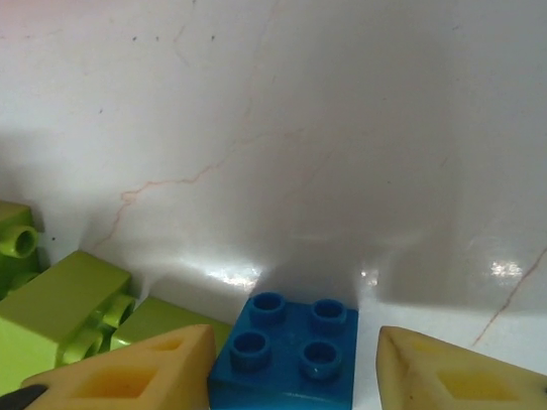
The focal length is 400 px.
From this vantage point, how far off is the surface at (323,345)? approx. 0.089 m
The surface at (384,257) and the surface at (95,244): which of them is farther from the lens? the surface at (95,244)
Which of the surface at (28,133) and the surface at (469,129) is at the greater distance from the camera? the surface at (28,133)
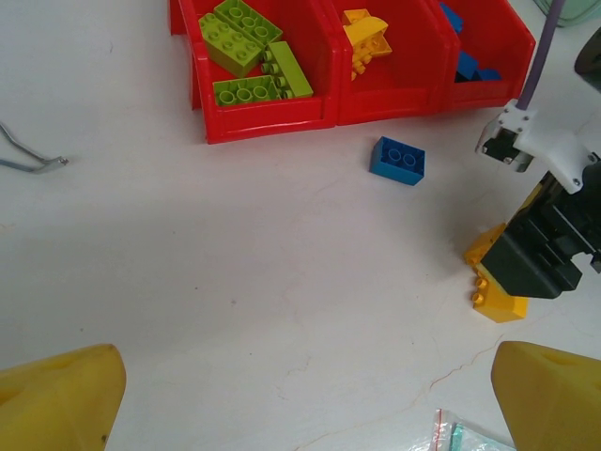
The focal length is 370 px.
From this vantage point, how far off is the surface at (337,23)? approx. 0.314 m
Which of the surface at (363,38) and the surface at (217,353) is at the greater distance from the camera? the surface at (363,38)
